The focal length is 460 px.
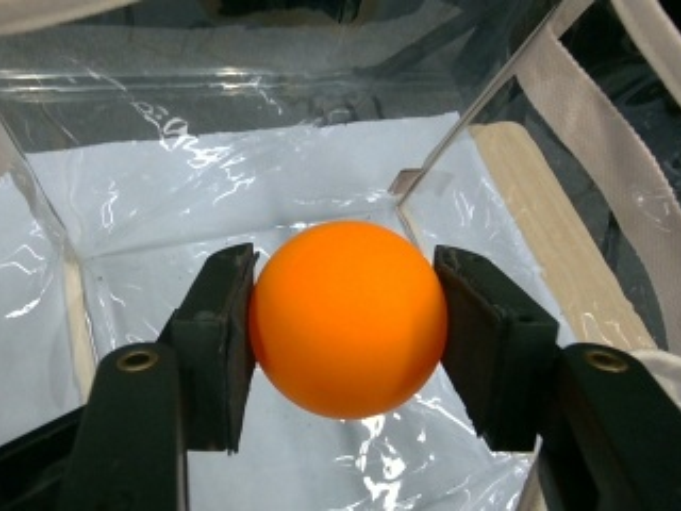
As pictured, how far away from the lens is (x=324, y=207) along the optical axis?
0.348 m

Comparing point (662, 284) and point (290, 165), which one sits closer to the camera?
point (662, 284)

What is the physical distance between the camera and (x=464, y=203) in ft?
1.289

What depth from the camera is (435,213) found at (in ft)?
1.237

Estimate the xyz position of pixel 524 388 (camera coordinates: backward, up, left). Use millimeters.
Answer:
(-75, -21, -29)

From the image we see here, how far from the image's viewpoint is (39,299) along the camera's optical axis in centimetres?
26.1

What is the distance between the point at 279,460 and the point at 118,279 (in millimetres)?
147

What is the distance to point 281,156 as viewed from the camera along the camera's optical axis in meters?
0.354

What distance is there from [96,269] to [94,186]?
0.194ft

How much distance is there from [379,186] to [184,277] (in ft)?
0.555

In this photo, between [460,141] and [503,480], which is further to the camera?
[460,141]

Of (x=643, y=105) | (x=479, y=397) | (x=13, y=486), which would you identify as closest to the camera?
(x=13, y=486)

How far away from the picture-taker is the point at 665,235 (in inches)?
7.68

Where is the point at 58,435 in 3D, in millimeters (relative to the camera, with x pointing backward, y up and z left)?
(-61, -25, 39)

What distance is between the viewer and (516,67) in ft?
0.748

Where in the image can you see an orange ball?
(347, 318)

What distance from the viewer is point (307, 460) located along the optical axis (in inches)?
10.64

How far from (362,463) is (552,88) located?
22.6cm
